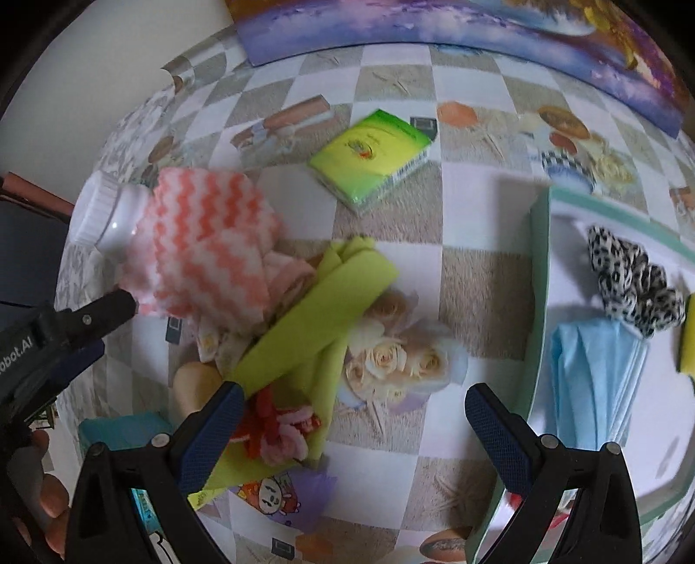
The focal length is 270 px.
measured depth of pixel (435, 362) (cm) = 13.9
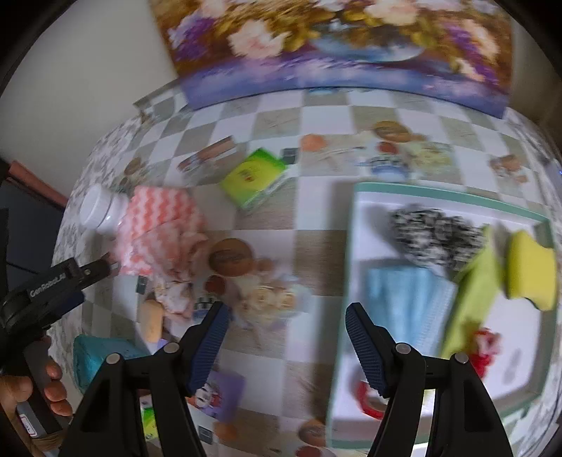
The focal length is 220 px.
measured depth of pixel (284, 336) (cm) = 18.3
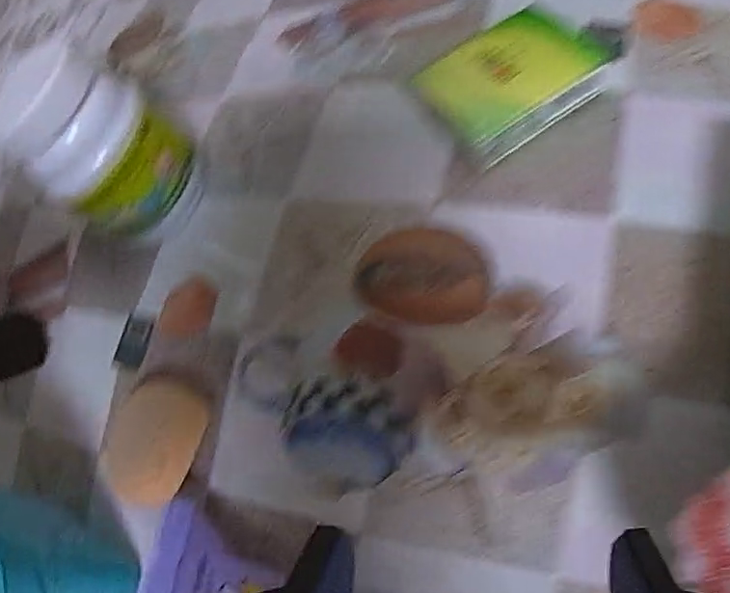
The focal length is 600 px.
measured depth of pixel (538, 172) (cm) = 21.3
